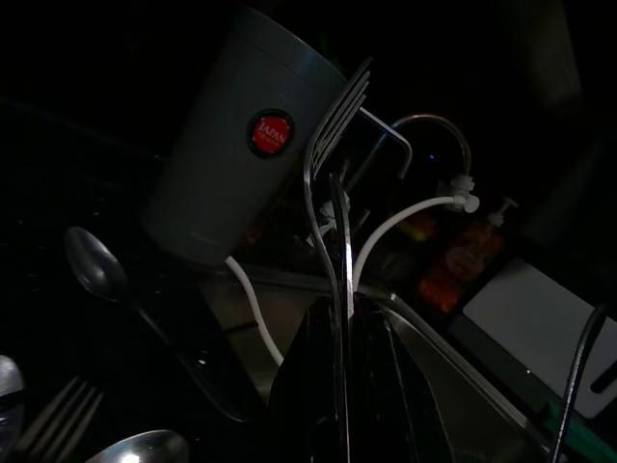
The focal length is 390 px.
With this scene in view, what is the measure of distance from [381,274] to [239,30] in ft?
1.798

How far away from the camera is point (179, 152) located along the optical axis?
1.194 feet

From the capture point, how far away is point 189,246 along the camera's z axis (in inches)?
15.19

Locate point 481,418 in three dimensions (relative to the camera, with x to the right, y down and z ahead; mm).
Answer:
(278, 309, 636)

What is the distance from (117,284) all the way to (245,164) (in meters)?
0.150

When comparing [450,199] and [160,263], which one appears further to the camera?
[450,199]

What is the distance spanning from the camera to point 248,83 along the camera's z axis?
0.336 metres

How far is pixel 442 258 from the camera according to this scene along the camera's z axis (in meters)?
0.800

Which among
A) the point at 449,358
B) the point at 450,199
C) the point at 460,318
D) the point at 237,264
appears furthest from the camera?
the point at 460,318

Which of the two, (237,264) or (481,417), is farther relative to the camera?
(481,417)

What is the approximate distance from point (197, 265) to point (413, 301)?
0.512 m

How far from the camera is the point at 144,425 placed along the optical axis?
21.1cm

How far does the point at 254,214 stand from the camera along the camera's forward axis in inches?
16.27

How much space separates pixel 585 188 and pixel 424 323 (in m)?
0.471

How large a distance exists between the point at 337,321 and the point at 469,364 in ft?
2.247

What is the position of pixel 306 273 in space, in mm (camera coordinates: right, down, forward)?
(-10, 65, 595)

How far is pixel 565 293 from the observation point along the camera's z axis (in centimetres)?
81.2

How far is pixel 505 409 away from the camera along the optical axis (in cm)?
63.0

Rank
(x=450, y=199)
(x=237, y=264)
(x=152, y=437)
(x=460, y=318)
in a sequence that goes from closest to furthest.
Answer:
(x=152, y=437) < (x=237, y=264) < (x=450, y=199) < (x=460, y=318)

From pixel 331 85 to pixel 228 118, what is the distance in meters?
0.100

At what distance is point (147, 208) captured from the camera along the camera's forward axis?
0.385 metres

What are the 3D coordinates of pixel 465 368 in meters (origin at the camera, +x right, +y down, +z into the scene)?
(0.269, 0.244, 0.682)
